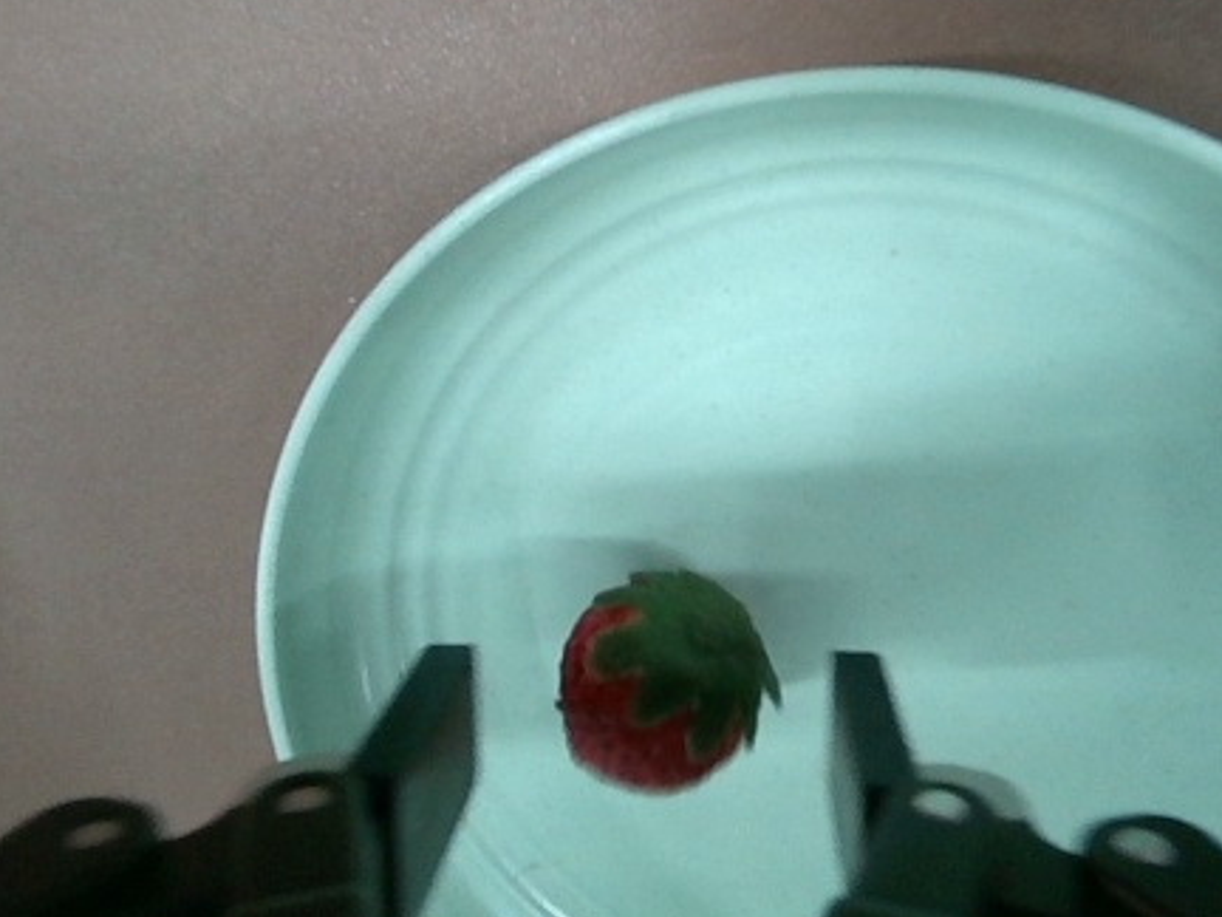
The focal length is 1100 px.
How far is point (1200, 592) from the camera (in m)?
0.181
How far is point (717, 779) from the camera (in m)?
0.205
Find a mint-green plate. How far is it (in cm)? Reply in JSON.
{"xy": [1028, 397], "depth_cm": 17.7}
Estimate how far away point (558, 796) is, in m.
0.209
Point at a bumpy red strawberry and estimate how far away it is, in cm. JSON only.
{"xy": [663, 666], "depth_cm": 17.7}
